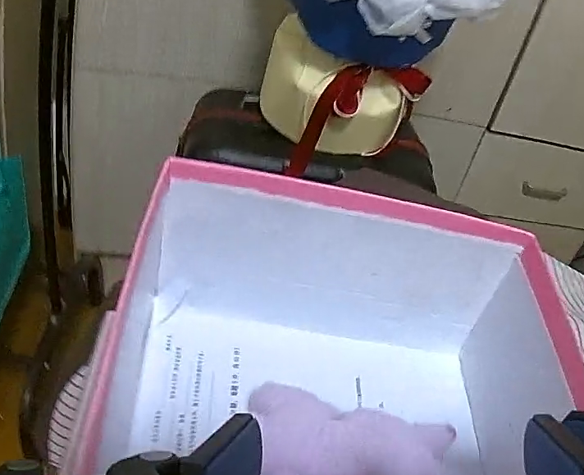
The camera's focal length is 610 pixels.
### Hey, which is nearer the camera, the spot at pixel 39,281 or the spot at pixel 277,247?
spot at pixel 277,247

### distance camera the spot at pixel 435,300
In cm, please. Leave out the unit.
34.9

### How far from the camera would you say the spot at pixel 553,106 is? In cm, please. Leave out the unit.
98.0

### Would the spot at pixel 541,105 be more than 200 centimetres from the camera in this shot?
no

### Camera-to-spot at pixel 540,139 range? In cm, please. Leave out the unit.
103.0

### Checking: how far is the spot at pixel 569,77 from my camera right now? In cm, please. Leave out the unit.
94.2

